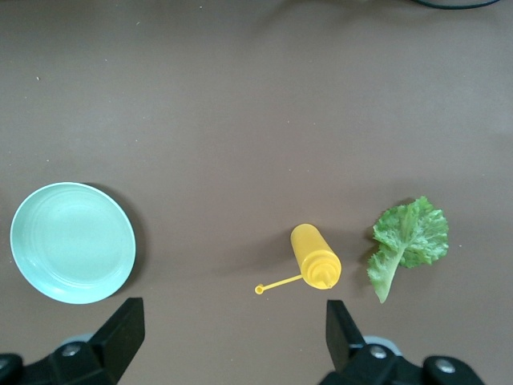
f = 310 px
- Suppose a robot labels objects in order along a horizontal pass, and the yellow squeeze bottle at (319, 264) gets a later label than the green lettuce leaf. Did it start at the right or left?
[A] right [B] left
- A
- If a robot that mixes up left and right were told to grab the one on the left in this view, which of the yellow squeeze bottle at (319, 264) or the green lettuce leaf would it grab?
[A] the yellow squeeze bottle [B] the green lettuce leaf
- B
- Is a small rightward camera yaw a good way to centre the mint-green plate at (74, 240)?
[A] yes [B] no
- B
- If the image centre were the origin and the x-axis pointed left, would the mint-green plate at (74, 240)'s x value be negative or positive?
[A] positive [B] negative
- A
